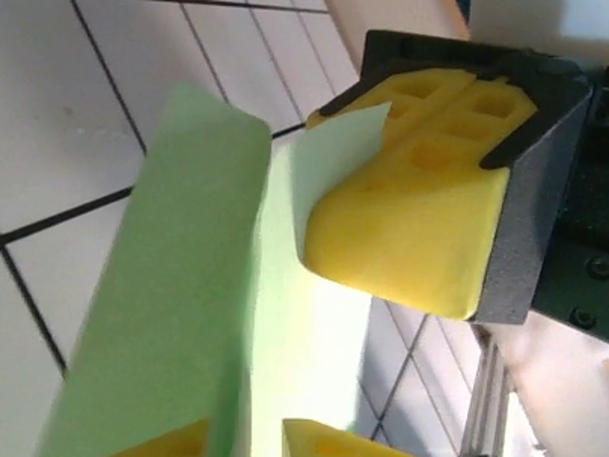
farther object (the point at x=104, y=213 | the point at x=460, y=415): The point at x=460, y=415.
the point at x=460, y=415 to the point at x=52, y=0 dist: 46.3 cm.
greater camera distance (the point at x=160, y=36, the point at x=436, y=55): The point at x=160, y=36.
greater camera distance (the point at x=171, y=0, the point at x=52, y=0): The point at x=171, y=0.
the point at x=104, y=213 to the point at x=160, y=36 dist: 13.3 cm.
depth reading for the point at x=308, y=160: 11.2 cm.
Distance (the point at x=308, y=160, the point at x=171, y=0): 28.9 cm.
